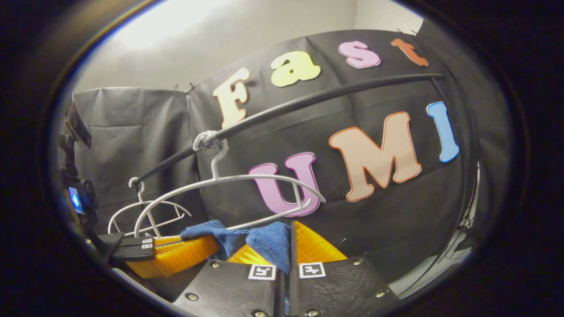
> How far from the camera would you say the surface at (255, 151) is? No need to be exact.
65 centimeters, roughly.
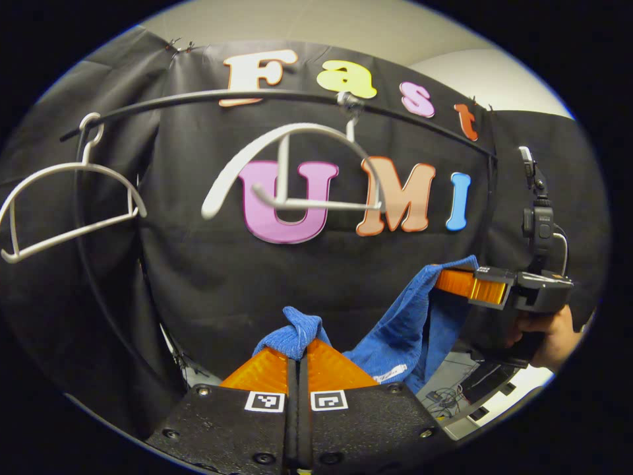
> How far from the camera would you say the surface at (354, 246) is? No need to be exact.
70 centimeters, roughly.
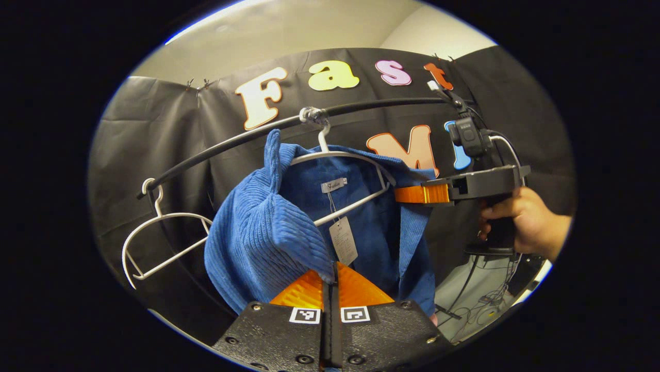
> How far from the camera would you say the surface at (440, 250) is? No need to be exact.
65 centimeters, roughly.
